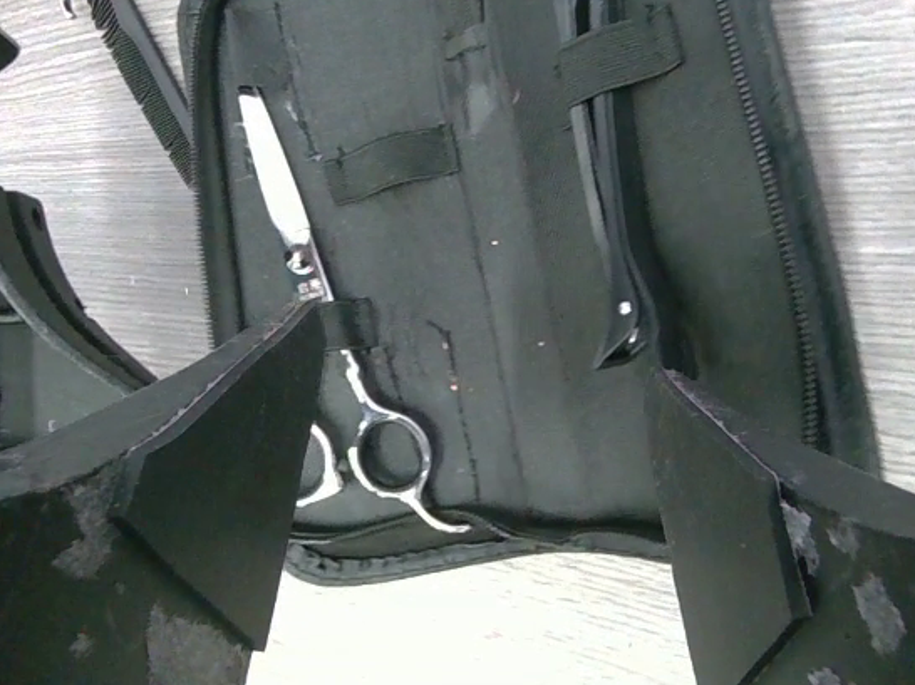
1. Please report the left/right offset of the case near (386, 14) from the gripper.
left 3.1cm
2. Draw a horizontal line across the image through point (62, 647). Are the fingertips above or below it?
above
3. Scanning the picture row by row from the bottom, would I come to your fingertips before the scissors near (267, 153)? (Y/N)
Y
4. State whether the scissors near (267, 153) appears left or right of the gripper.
left
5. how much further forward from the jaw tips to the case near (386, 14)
14.6cm
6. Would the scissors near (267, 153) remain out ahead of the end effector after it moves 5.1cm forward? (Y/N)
Y
